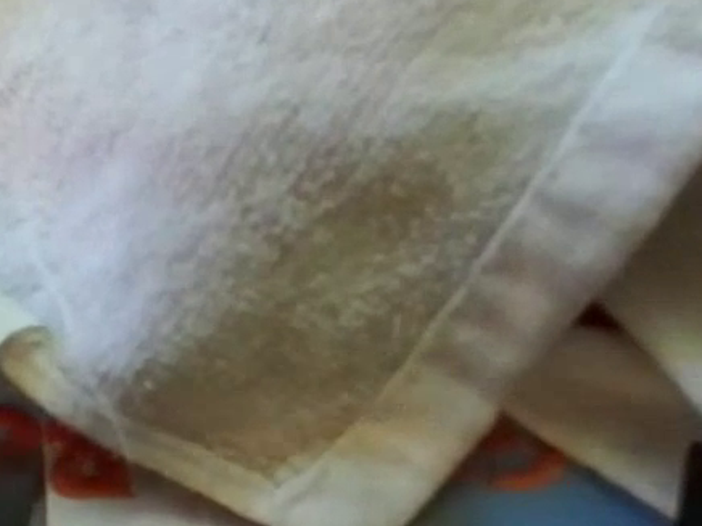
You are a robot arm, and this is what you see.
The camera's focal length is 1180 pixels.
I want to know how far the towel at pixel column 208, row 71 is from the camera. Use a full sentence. The distance between the lens and the towel at pixel column 208, row 71 is 0.160m.
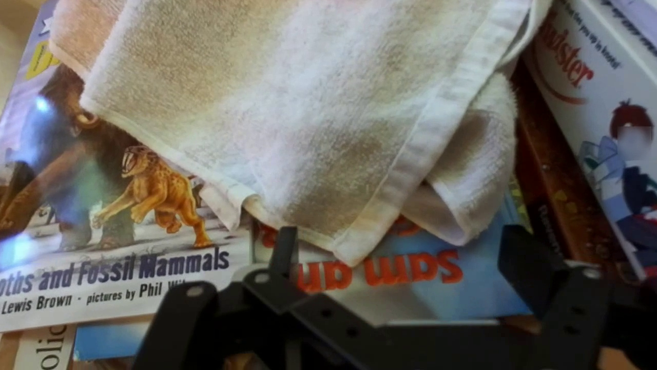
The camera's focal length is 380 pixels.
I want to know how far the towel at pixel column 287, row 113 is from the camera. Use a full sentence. The distance between the lens and the towel at pixel column 287, row 113 is 0.166m.
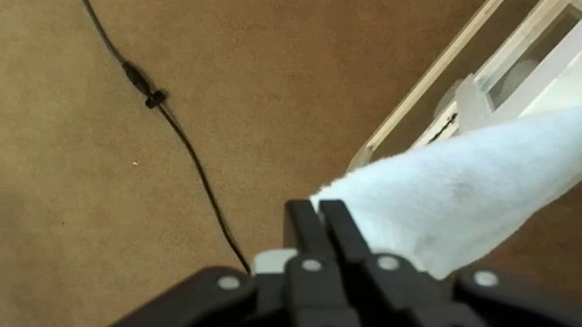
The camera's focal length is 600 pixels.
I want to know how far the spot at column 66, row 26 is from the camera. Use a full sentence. The distance between the lens and the spot at column 66, row 26 is 1.465m.
